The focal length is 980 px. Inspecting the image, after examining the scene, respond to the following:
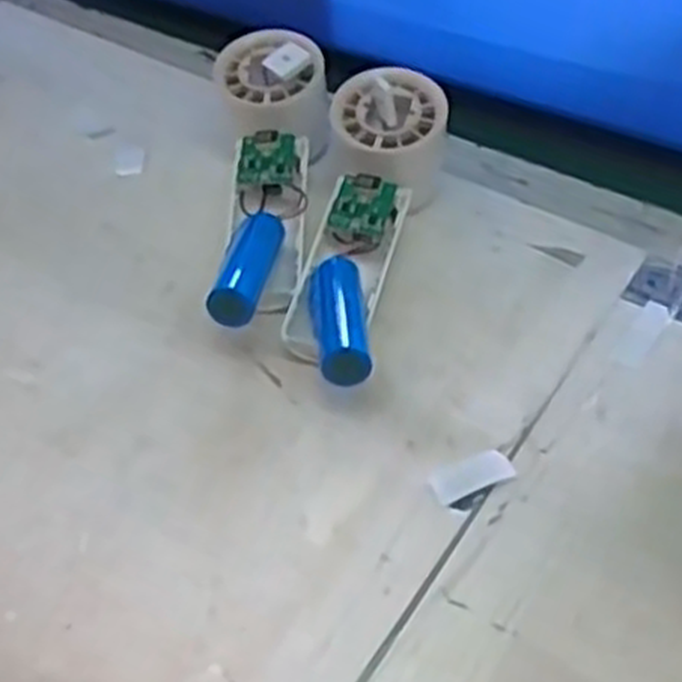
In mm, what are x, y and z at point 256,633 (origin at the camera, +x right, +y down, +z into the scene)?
(-32, 111, 368)

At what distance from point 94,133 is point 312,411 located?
0.238 m

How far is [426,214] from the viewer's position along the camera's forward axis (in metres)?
0.504

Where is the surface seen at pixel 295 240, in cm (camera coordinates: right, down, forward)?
(-2.2, -4.9, 48.3)

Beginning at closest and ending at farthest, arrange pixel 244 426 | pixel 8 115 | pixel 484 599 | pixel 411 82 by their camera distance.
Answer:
pixel 484 599 < pixel 244 426 < pixel 411 82 < pixel 8 115

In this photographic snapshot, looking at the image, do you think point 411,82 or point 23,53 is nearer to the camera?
point 411,82

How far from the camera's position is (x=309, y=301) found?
45.1 cm

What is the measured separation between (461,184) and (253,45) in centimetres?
13.1

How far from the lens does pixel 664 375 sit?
1.433 feet

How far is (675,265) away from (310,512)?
8.71 inches

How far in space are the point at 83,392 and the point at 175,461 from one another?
61 mm

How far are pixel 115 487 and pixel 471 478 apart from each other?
0.151m

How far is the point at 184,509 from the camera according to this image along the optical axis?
0.406 metres

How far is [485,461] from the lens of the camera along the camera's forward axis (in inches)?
16.20

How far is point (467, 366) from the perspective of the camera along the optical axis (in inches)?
17.51

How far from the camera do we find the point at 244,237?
18.68 inches

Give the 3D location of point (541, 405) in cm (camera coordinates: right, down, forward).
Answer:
(8.8, 2.9, 43.0)

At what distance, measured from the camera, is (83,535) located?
1.313ft

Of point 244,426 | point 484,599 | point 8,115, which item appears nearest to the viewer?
point 484,599

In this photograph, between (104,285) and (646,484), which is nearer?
(646,484)

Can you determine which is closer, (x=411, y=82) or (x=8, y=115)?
(x=411, y=82)

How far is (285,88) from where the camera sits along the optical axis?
1.660ft

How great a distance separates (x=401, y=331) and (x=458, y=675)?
0.537ft
